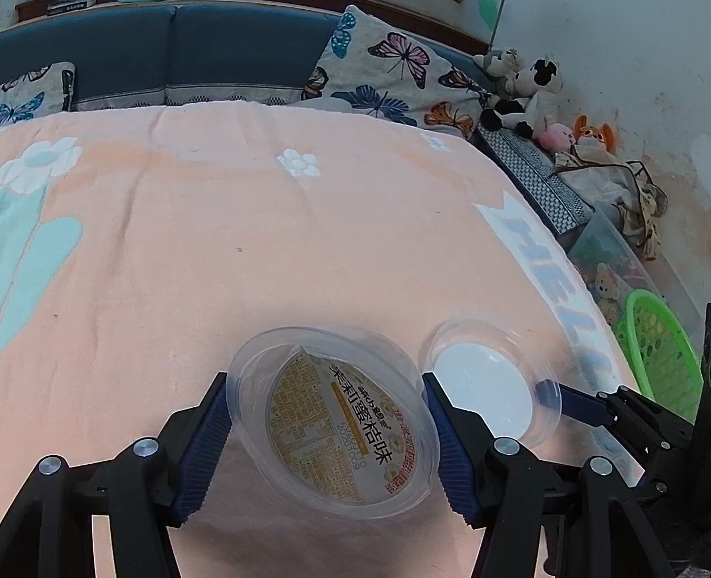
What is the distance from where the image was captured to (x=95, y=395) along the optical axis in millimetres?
129

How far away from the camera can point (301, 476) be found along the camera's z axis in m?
0.101

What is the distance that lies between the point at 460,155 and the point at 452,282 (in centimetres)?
24.9

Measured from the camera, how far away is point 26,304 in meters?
0.137

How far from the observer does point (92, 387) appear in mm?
130

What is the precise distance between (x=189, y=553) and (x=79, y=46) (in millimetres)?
1218

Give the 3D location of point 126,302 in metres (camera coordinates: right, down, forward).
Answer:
(-0.126, 0.007, 0.164)

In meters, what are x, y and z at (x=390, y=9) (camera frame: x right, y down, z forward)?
(0.169, -1.115, 1.070)

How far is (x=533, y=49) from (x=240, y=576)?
164.4 centimetres

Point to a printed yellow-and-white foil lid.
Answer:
(334,422)

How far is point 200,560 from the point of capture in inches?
4.04

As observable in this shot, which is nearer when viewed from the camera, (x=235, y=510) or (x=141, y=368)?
(x=235, y=510)

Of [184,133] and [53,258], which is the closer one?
[53,258]

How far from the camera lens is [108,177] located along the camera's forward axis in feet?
0.703

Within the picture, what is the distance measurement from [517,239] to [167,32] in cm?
104.9

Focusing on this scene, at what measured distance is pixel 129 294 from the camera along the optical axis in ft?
0.549

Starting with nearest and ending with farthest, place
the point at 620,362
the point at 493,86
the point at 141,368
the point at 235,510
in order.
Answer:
the point at 235,510 < the point at 141,368 < the point at 620,362 < the point at 493,86

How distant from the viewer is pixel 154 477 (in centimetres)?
6.1
